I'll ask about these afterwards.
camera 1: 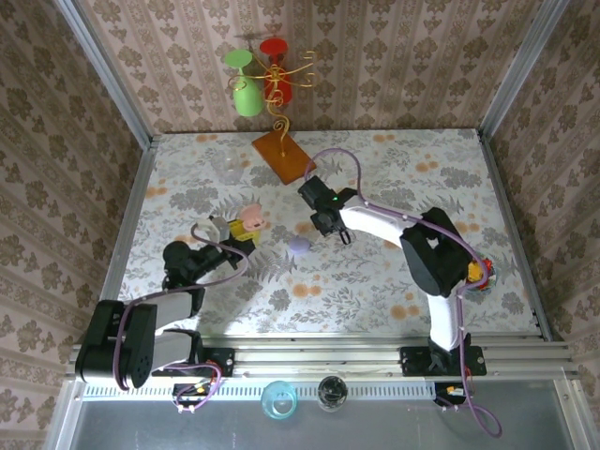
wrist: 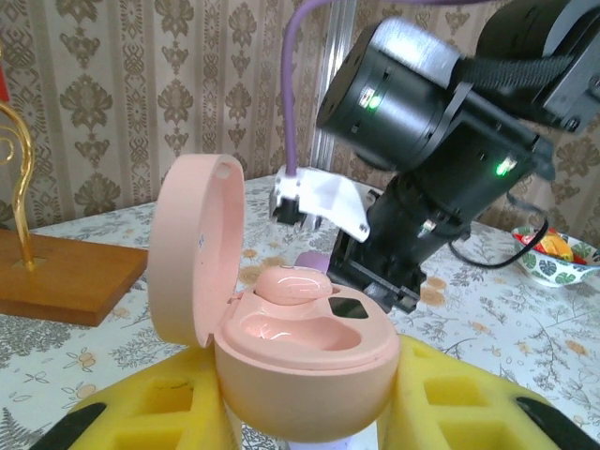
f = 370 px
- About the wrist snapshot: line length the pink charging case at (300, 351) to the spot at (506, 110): 202 millimeters.
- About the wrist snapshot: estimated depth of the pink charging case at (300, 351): 63 millimeters.
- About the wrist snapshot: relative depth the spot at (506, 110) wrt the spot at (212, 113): -468 millimeters.
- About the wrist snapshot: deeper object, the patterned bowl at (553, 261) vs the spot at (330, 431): The patterned bowl at (553, 261).
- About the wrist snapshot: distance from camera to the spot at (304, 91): 858 millimeters.
